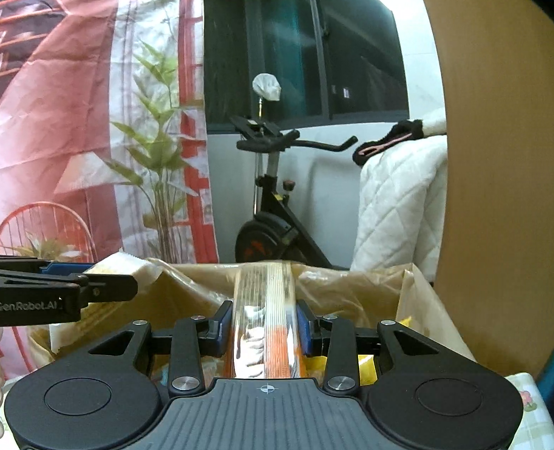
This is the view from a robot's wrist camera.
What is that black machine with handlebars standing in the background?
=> It is an exercise bike.
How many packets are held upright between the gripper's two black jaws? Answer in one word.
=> One
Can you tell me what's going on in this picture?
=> A black gripper holds an orange-and-white packet in front of an open tan container, with an exercise bike, a white quilted cover and a pink plant-patterned hanging behind it.
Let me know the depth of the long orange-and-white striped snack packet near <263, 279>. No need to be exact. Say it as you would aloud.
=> Thirteen centimetres
